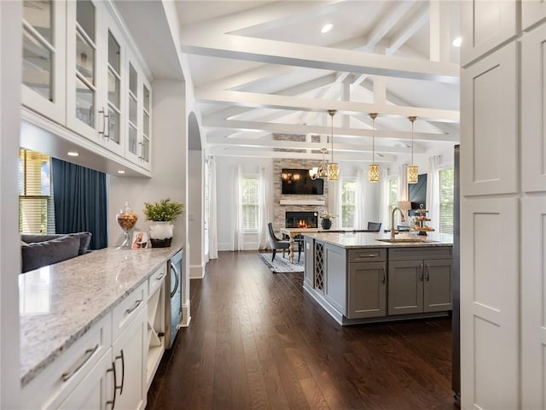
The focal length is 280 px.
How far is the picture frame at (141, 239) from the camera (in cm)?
261.5
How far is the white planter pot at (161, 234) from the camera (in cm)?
266.8
